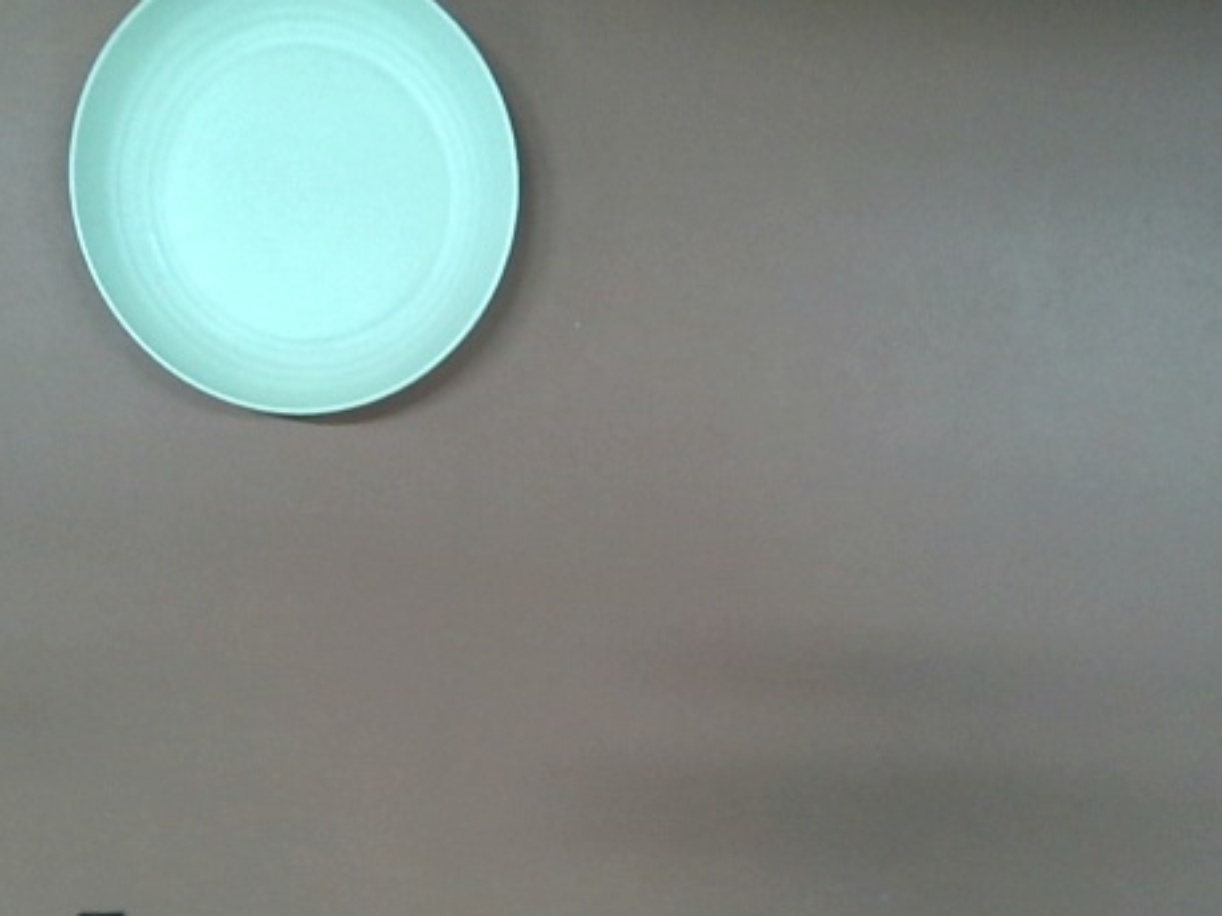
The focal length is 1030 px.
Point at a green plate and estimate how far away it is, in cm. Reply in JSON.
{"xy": [299, 177], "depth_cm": 53.5}
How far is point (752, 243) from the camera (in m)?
0.544
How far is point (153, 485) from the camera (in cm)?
56.5
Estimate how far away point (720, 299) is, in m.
0.548
